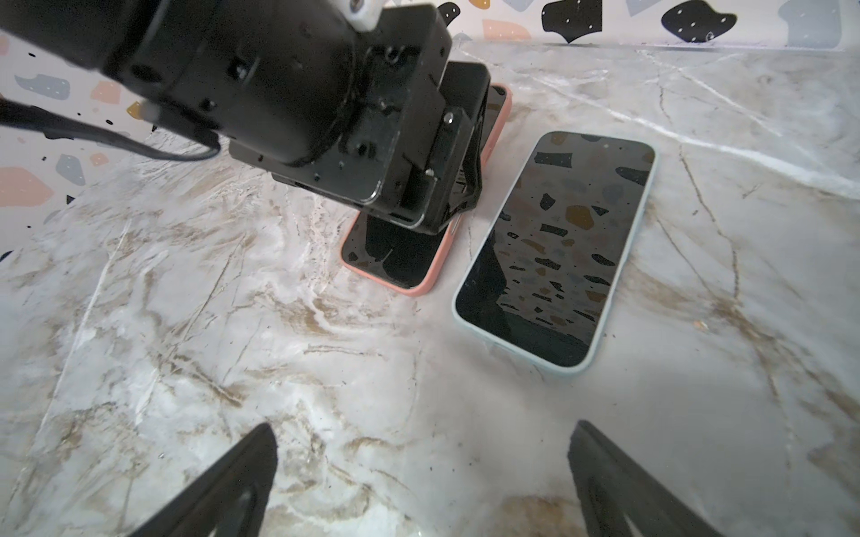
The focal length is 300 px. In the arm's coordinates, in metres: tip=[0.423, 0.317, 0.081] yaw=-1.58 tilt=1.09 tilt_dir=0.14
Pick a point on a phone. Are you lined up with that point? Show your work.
Phone: at (399, 256)
Going straight down, the gripper lands at: (455, 455)
Gap right in the picture ≈ -0.027 m
Gap up in the picture ≈ 0.104 m
Picture right, in the arm's axes = (cos(yaw), sin(yaw)) = (cos(-1.58), sin(-1.58)) = (-0.009, -1.000)
Picture up, in the arm's axes = (-sin(yaw), cos(yaw)) = (1.000, -0.009)
Move = gap right × picture right + gap up × picture up = -0.027 × (-0.009, -1.000) + 0.104 × (1.000, -0.009) = (0.104, 0.026) m
Target = tip + move = (0.423, 0.317) + (0.104, 0.026) = (0.527, 0.343) m
Distance to move = √(0.104² + 0.026²) = 0.107 m
Lined up (within 0.02 m)? 0.107 ≥ 0.02, so no
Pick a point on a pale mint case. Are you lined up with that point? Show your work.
Pale mint case: at (558, 242)
Going straight down, the gripper lands at: (455, 455)
Gap right in the picture ≈ 0.068 m
Gap up in the picture ≈ 0.094 m
Picture right, in the arm's axes = (cos(yaw), sin(yaw)) = (cos(-1.58), sin(-1.58)) = (-0.009, -1.000)
Picture up, in the arm's axes = (-sin(yaw), cos(yaw)) = (1.000, -0.009)
Move = gap right × picture right + gap up × picture up = 0.068 × (-0.009, -1.000) + 0.094 × (1.000, -0.009) = (0.093, -0.069) m
Target = tip + move = (0.423, 0.317) + (0.093, -0.069) = (0.516, 0.248) m
Distance to move = √(0.093² + (-0.069)²) = 0.116 m
Lined up (within 0.02 m)? 0.116 ≥ 0.02, so no
